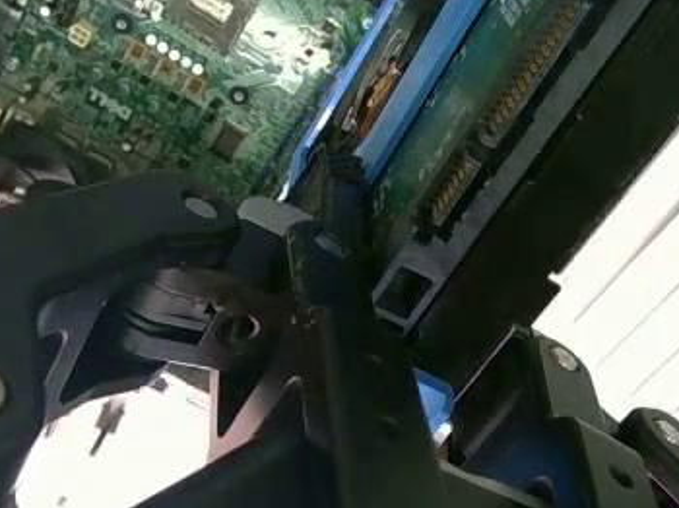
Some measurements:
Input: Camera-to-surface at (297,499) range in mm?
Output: 76
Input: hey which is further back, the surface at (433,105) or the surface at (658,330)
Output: surface at (658,330)
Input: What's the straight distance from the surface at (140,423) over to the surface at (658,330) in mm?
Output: 398
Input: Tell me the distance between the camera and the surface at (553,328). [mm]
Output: 543
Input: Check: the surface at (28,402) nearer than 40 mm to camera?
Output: No
